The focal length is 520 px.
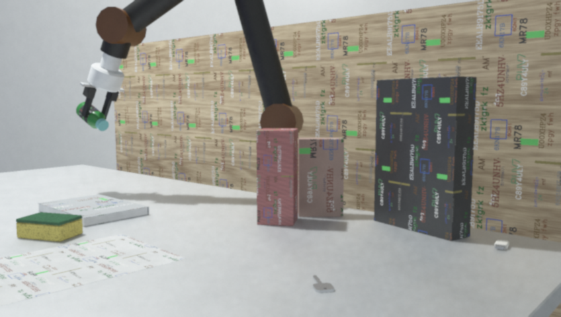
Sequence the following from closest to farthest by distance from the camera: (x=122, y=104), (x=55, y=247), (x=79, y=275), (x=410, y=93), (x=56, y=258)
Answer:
(x=79, y=275) < (x=56, y=258) < (x=55, y=247) < (x=410, y=93) < (x=122, y=104)

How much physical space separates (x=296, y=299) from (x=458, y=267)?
0.901ft

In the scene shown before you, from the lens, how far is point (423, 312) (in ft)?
2.00

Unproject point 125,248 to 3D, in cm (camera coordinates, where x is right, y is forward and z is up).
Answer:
(-26.2, 87.1, -15.2)

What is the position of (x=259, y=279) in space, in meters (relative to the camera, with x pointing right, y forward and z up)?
(-0.029, 0.720, -0.169)

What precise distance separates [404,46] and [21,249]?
92.3 centimetres

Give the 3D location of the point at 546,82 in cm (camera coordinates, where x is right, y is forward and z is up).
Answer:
(53.5, 104.0, 15.4)

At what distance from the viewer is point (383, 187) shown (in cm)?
104.2

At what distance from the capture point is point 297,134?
1.06 meters

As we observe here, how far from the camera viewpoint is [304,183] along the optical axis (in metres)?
1.10

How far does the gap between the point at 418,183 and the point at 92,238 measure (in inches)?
23.93

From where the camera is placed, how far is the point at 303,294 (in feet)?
2.18

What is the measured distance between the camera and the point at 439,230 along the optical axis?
3.062 ft

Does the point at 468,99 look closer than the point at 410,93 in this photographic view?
Yes

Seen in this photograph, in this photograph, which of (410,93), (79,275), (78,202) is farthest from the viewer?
(78,202)

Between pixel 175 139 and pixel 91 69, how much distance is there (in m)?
0.60

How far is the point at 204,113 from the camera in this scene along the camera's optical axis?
5.712 ft

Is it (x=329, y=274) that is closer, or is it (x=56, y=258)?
(x=329, y=274)

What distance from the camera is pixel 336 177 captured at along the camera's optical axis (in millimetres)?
1096

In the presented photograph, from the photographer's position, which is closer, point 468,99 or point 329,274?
point 329,274

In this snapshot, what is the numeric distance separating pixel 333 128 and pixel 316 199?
0.34 metres

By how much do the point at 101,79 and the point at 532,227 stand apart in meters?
1.05

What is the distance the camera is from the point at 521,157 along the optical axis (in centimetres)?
108.3
